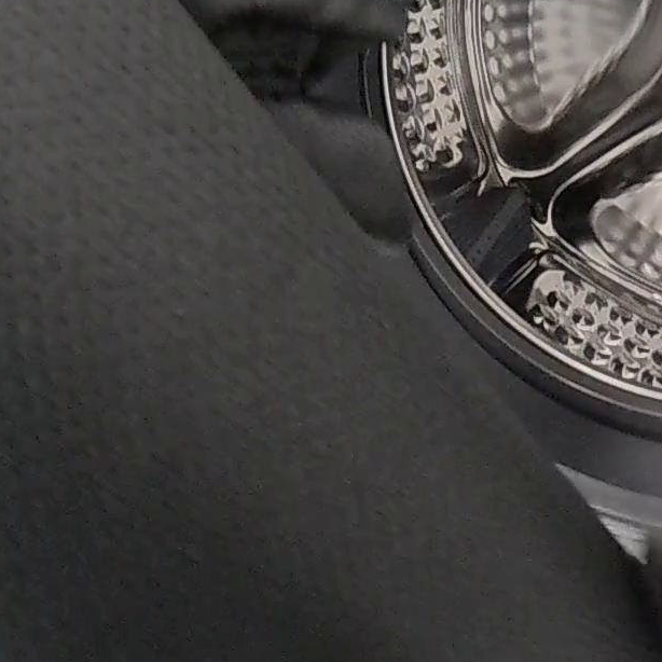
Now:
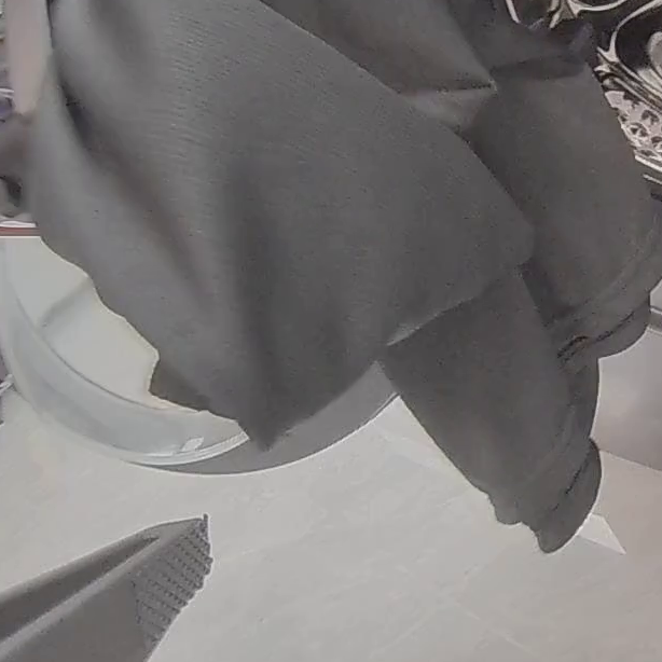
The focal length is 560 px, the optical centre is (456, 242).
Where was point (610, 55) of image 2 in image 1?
[547, 228]
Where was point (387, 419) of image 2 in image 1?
hidden
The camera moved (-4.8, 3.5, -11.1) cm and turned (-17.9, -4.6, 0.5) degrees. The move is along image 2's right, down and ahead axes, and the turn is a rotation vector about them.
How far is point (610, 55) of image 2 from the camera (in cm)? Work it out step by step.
Same point in image 1: (547, 228)
Lens distortion: too large to triangulate
Estimated depth ≈ 61.9 cm
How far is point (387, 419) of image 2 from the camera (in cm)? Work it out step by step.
Same point in image 1: hidden, so can't triangulate
Estimated depth ≈ 87.1 cm
